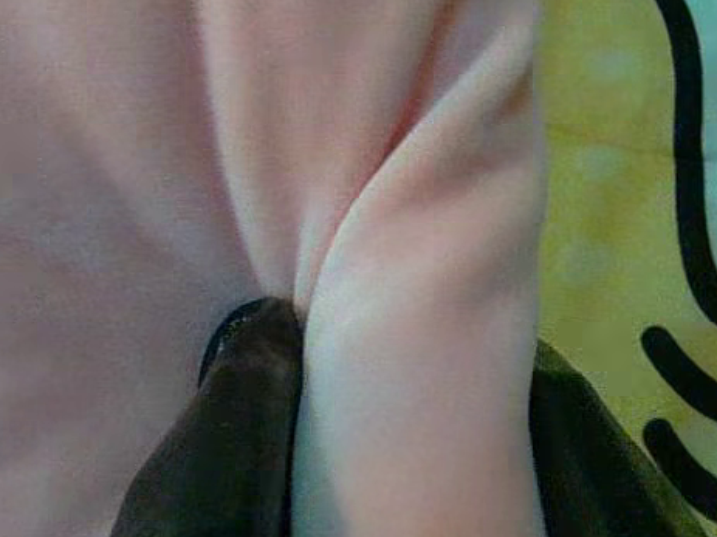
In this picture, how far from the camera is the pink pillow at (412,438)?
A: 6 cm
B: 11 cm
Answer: A
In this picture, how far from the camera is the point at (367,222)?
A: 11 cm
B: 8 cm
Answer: B
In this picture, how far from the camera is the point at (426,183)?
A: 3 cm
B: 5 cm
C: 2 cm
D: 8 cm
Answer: D
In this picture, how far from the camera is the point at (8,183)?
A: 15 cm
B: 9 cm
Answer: B
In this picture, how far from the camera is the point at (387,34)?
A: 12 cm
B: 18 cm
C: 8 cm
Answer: C
